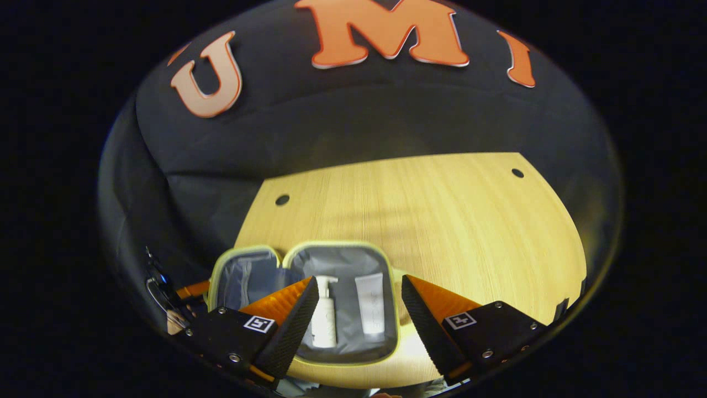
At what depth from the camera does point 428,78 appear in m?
0.298

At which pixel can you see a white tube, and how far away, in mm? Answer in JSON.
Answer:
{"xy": [371, 309], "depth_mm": 278}

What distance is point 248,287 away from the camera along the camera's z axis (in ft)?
1.077

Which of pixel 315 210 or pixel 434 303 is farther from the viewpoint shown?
pixel 315 210

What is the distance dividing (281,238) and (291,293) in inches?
15.68

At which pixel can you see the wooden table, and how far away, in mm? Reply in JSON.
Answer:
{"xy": [442, 221], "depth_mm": 413}

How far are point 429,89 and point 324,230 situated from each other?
510mm

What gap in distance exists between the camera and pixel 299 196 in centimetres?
58.2

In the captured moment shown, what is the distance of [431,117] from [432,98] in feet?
0.228

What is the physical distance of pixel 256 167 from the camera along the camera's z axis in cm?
54.9

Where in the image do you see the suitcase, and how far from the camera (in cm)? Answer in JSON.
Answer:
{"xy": [338, 244], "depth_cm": 35.0}

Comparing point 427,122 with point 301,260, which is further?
point 427,122

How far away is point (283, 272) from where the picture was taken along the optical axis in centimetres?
31.4

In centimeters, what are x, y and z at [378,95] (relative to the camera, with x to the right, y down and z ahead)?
(5.8, -30.2, 35.6)

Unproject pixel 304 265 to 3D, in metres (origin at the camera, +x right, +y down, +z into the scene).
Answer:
(-0.117, 0.162, 0.382)

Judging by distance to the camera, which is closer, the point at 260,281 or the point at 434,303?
the point at 434,303

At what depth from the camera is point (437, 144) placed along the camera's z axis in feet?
1.686

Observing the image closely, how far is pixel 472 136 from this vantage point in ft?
1.524

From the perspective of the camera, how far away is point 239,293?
0.314m

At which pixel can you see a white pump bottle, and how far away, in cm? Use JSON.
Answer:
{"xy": [325, 323], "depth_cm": 24.7}

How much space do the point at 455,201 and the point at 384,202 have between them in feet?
0.672
